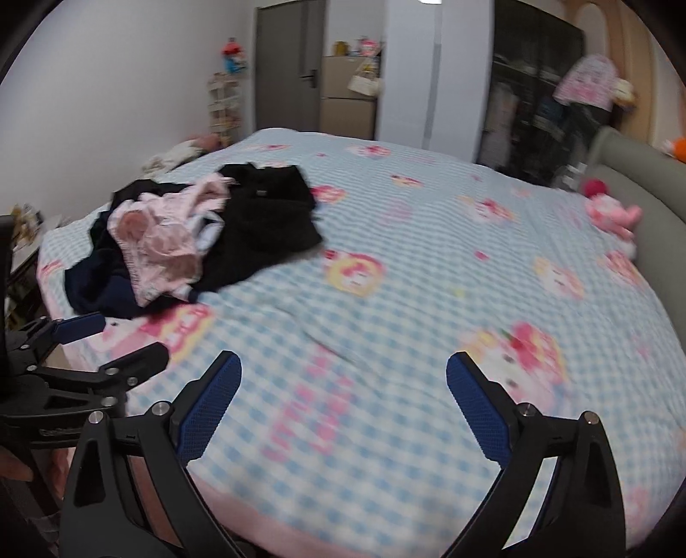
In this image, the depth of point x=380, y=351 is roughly thirteen inches.
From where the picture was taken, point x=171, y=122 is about sixty-five inches away.
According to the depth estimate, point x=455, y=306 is sixteen inches from the camera.
